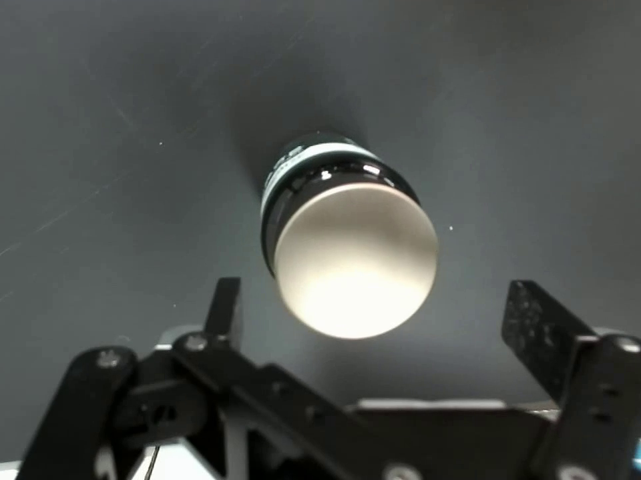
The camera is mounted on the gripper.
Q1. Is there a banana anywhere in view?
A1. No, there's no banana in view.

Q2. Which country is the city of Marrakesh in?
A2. Morocco

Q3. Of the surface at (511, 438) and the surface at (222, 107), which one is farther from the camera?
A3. My answer is the surface at (222, 107).

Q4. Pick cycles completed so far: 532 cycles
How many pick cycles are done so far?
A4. 532 cycles

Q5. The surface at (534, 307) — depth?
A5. Maybe 14.6 cm.

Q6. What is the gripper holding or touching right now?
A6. Nothing, the jaws are open and empty.

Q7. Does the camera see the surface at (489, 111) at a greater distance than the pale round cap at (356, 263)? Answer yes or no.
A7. yes

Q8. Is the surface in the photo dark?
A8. Yes, the surface is dark grey.

